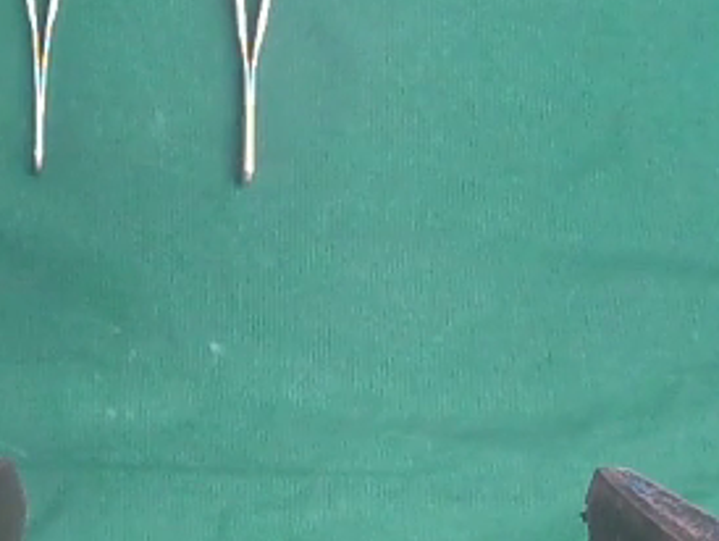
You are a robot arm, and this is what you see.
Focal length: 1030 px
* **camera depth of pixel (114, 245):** 26.5 centimetres
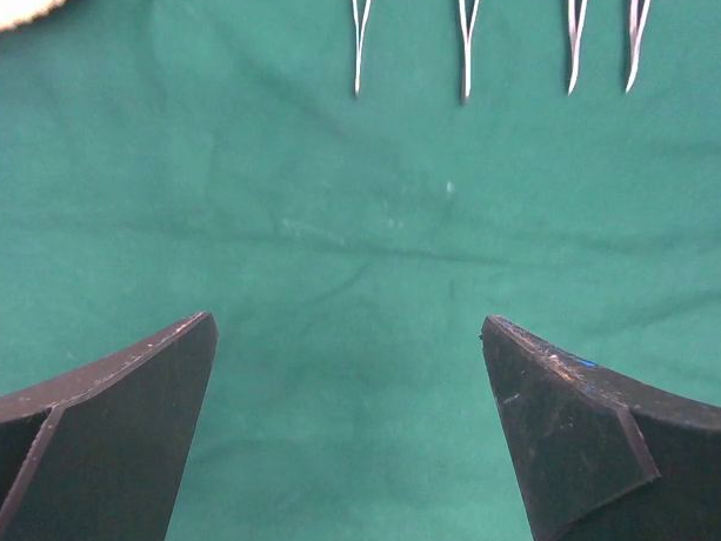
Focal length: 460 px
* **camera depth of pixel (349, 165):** 22.3 centimetres
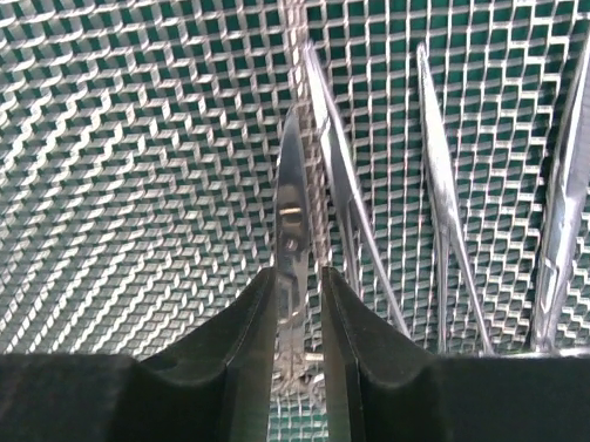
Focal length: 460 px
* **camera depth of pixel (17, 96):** 12.6 centimetres
